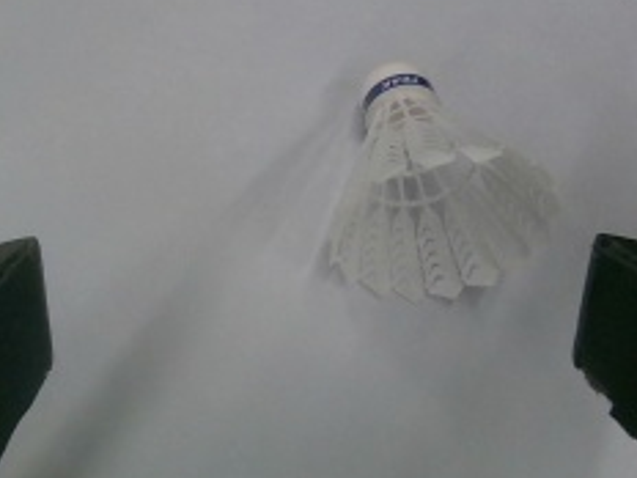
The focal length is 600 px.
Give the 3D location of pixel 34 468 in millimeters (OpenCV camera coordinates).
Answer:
(-68, 55, 138)

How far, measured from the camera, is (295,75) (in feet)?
0.727

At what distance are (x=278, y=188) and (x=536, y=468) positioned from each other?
0.386 feet

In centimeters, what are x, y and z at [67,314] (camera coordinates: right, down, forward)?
(-6.8, 2.0, 15.5)

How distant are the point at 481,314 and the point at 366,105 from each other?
81mm

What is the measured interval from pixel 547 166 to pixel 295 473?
161mm

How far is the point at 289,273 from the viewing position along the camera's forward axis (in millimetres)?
187

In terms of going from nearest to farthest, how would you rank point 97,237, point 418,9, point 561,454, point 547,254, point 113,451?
point 113,451
point 97,237
point 561,454
point 547,254
point 418,9

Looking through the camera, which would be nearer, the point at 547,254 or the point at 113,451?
the point at 113,451

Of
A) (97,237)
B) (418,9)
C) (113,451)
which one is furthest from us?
(418,9)

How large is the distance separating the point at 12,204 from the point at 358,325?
0.109m

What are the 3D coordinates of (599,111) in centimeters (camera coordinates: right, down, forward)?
(12.4, -5.7, 27.7)

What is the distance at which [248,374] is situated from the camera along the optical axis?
0.551 ft

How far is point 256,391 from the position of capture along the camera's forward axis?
0.167 m

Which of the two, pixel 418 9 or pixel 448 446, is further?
pixel 418 9

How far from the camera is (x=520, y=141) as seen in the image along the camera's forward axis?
251mm

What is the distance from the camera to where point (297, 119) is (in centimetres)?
21.3

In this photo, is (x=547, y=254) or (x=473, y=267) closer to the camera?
(x=473, y=267)

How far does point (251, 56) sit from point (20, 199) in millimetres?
99

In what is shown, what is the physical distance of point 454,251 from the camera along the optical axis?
202 millimetres

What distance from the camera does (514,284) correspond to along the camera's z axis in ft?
0.714

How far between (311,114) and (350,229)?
48 millimetres

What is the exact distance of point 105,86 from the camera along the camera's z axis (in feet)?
0.620
